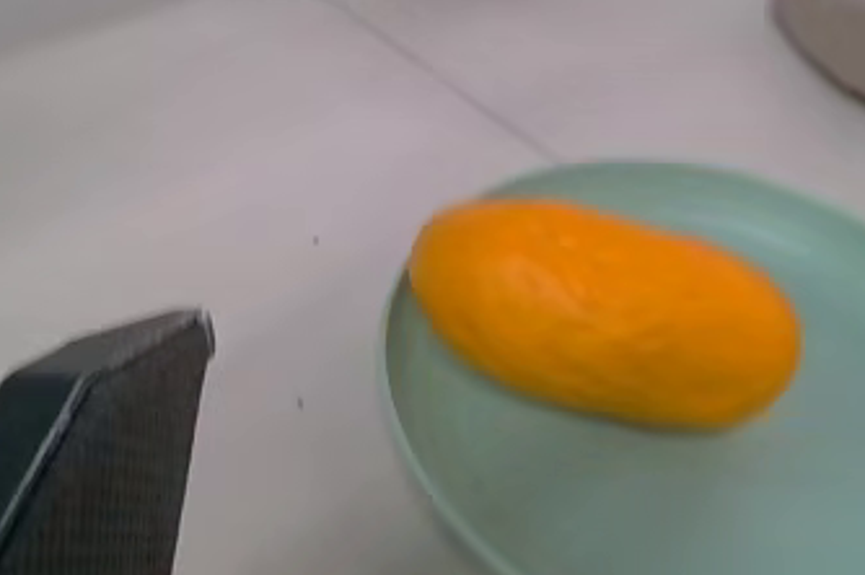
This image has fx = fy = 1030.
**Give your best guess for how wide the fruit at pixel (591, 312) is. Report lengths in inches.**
2.2 in

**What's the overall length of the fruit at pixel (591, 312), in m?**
0.111 m

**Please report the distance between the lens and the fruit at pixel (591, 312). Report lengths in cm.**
27.2 cm

